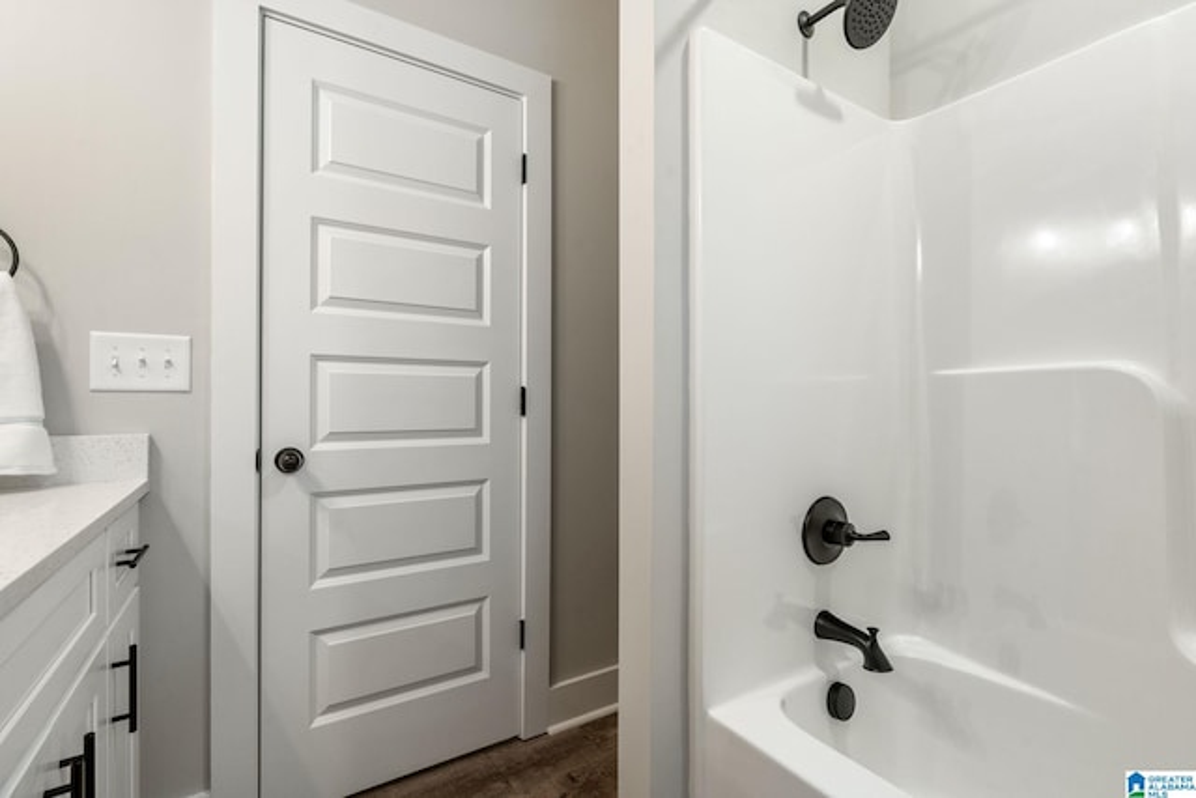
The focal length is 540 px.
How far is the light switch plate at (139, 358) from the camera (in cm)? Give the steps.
Edge pixels: (88, 361), (191, 363)
Real size ≈ 24.8 cm
Size in the image = √((191 − 88)² + (363 − 361)²) = 103 px
Distance from the camera = focal length × real size ÷ size in the image = 540 × 24.8 ÷ 103 = 130.0 cm
